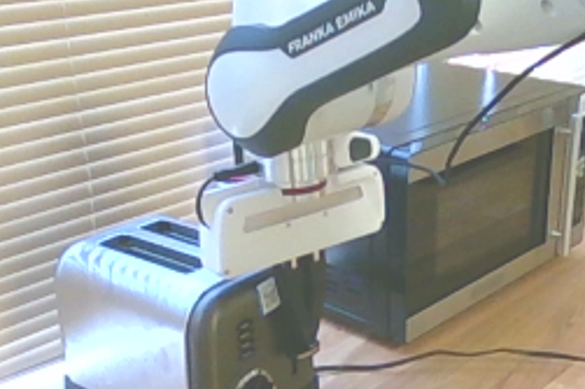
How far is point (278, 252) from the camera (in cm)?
87.6
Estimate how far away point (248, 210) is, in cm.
84.1
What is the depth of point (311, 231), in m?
0.895
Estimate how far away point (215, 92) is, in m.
0.707
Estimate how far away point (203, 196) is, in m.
0.823
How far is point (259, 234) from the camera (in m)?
0.856
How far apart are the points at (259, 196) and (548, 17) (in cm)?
34.6
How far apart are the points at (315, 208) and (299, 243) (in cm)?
3.7
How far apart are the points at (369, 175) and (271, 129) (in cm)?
23.3
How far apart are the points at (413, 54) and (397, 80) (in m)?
0.152
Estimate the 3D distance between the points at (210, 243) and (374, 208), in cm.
18.2
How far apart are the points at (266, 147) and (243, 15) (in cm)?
15.5
